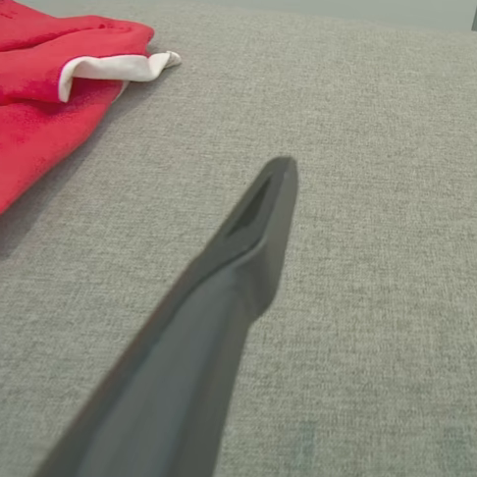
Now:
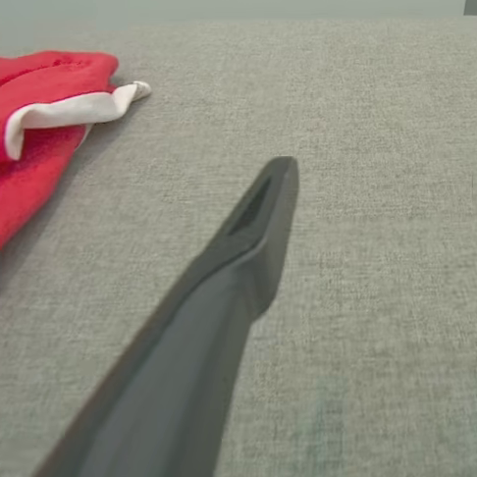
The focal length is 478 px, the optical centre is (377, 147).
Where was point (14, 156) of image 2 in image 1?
[63, 99]
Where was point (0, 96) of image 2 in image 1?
[53, 48]
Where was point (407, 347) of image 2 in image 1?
[380, 289]
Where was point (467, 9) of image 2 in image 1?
[474, 26]
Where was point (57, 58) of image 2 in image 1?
[101, 22]
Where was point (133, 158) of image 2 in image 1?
[162, 115]
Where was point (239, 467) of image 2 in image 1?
hidden
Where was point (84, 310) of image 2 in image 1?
[113, 230]
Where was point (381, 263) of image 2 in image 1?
[366, 222]
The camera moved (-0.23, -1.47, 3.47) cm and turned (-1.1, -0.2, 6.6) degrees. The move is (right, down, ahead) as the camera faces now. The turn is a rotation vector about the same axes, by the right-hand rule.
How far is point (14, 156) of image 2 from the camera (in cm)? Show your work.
In image 1: (63, 99)
Lens distortion: too large to triangulate
Depth by eye ≈ 20.2 cm
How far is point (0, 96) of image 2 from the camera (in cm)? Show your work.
In image 1: (53, 48)
Lens distortion: too large to triangulate
Depth by eye ≈ 22.2 cm
